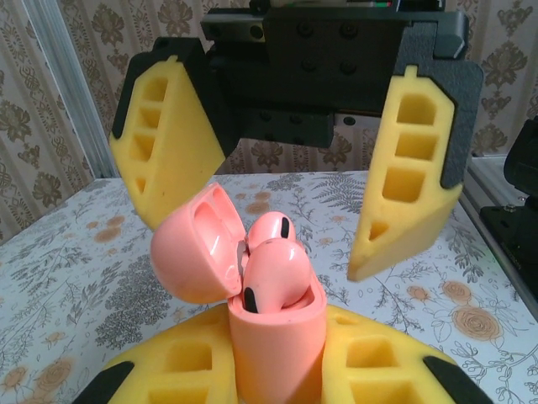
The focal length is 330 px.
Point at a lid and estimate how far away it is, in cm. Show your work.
Position in the image: (197, 241)
Endpoints: (177, 208), (226, 298)
Apparent size = sqrt((226 - 177)**2 + (298 - 208)**2) = 102 px
Real size ~ 2.0 cm
Distance = focal length * real size / apparent size = 330 * 2.0 / 102 = 6.5 cm
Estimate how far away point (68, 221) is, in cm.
56.4
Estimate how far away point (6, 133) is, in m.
0.566
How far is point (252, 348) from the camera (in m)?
0.063
